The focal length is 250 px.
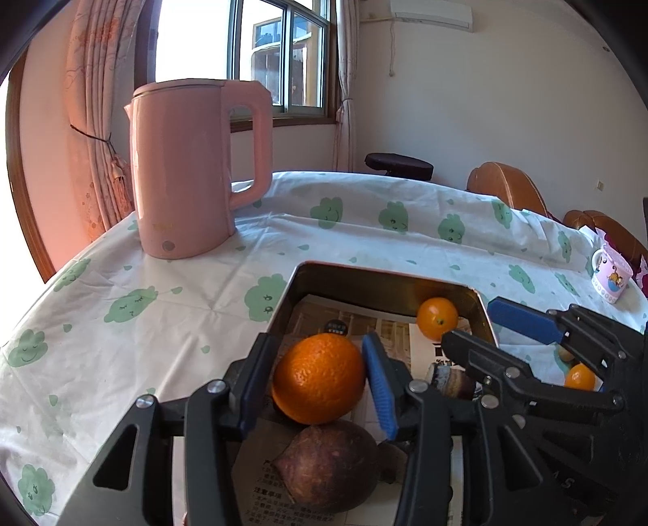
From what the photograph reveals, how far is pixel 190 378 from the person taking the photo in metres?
0.150

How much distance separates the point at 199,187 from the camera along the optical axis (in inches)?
9.77

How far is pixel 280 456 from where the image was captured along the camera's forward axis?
0.305 feet

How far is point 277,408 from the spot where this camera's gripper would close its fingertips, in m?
0.055

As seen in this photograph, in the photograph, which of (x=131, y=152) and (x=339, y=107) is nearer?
(x=131, y=152)

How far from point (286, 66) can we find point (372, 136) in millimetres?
1184

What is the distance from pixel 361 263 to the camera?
0.883 ft

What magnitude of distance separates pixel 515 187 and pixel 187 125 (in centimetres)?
146.8

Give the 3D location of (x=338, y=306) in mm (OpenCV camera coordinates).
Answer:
(18, 25, 209)

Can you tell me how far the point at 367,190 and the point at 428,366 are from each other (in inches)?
10.43

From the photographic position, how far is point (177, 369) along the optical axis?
154 mm

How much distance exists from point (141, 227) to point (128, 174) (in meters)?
0.600

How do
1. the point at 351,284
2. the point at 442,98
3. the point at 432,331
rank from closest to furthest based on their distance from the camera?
the point at 432,331
the point at 351,284
the point at 442,98

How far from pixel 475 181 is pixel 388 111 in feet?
3.577

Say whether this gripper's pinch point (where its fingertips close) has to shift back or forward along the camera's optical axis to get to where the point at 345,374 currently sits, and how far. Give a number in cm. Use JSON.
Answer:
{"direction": "back", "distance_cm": 3.7}

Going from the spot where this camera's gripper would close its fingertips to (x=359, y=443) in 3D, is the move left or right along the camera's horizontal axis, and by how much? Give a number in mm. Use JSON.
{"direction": "right", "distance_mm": 19}

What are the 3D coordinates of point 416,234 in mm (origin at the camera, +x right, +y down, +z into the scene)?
(141, -61, 329)

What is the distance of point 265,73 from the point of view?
3.877ft

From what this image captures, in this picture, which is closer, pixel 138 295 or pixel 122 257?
pixel 138 295

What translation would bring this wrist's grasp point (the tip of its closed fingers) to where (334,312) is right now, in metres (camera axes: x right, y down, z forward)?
(0.015, -0.005, 0.074)

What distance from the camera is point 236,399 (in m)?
0.070

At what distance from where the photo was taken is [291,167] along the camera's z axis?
1.628 m

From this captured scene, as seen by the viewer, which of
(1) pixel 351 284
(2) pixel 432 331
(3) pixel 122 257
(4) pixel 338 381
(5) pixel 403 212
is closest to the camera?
(4) pixel 338 381

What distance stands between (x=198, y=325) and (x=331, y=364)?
14.3 centimetres

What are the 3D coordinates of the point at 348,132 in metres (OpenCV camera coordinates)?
(0.284, -1.310, 1.954)

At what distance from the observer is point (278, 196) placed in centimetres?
34.9

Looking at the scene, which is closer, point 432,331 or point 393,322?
point 432,331
